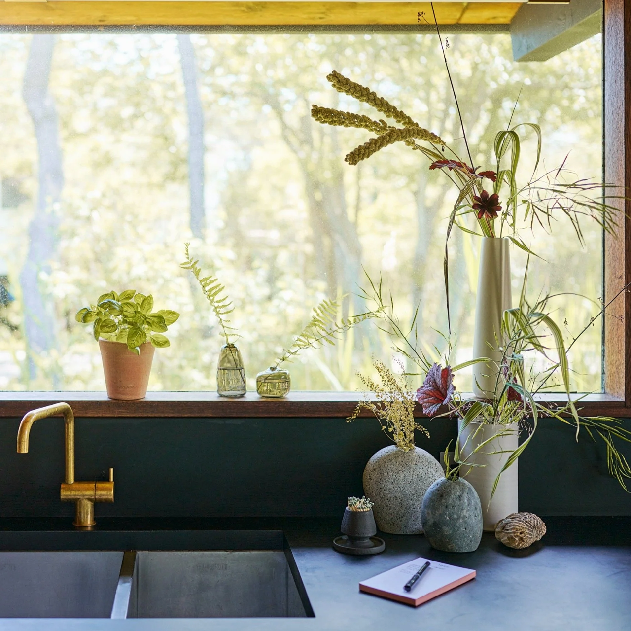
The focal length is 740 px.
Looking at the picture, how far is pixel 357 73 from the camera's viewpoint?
6.42 ft

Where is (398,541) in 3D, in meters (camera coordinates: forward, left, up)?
(1.60, -0.18, -0.49)

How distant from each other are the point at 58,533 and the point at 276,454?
529 millimetres

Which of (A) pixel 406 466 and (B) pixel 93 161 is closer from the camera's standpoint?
(A) pixel 406 466

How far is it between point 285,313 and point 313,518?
0.53 m

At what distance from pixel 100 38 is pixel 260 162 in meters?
0.53

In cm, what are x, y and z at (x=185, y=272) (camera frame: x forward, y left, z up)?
(196, 35, 11)

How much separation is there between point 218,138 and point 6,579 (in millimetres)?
1188

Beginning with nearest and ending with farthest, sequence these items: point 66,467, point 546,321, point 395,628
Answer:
point 395,628 < point 546,321 < point 66,467

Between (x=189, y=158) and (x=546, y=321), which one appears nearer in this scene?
(x=546, y=321)

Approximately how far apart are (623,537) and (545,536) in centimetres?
18

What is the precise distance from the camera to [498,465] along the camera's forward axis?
1633 mm

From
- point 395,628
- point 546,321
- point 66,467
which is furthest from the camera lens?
point 66,467

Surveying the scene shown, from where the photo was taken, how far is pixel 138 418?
1798 millimetres

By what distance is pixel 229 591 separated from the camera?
65.4 inches

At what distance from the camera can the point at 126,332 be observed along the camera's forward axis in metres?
1.79

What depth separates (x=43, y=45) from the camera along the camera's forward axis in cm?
194

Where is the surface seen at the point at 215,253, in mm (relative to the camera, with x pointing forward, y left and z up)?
(1959, 267, 166)

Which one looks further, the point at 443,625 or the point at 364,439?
the point at 364,439

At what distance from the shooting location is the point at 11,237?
194 cm

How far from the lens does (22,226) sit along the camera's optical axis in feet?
6.37

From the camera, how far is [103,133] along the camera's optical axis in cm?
195

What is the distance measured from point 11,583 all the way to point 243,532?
524mm
